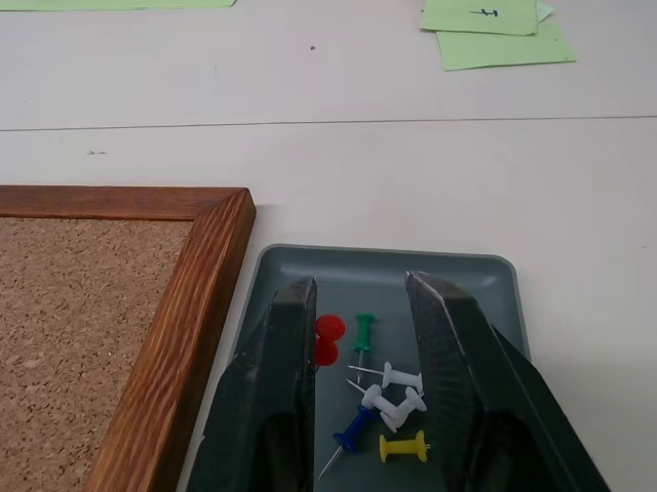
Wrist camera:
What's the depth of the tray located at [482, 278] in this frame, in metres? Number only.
0.152
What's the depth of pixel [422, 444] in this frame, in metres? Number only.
0.118
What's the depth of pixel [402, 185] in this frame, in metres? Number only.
0.196
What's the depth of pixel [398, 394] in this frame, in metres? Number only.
0.131
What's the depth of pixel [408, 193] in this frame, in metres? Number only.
0.192
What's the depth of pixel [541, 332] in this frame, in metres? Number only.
0.146
